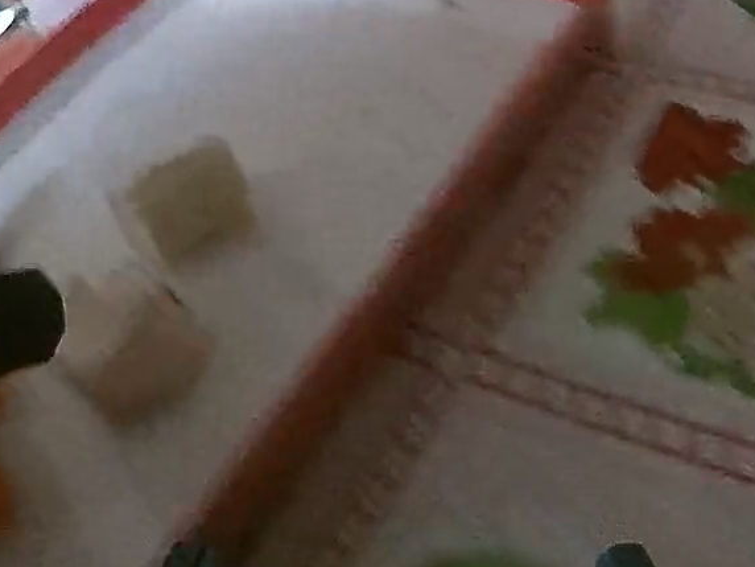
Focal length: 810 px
If the pale cut block at <189, 198> were shoved to the left across the picture, would it head toward the middle or the edge?
The edge.
Would turning the camera right reduce the error in centring the pale cut block at <189, 198>?
No.
